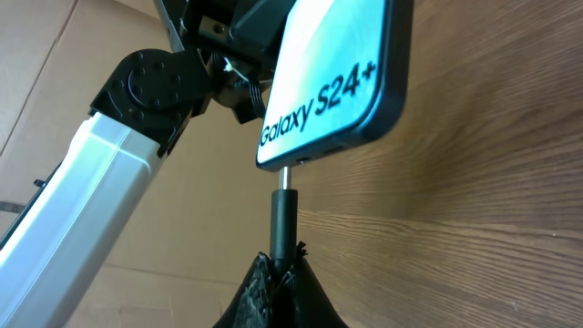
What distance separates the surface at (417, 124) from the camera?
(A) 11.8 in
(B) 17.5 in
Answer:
(B) 17.5 in
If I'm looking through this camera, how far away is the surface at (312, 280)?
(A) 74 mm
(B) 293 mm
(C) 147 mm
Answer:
(A) 74 mm
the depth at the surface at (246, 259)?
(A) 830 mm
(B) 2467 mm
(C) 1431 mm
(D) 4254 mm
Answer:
(A) 830 mm
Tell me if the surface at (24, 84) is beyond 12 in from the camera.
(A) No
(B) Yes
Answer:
(B) Yes
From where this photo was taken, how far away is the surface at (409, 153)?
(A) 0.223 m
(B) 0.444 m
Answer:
(B) 0.444 m
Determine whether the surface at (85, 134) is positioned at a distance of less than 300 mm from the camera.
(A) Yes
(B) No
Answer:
(A) Yes
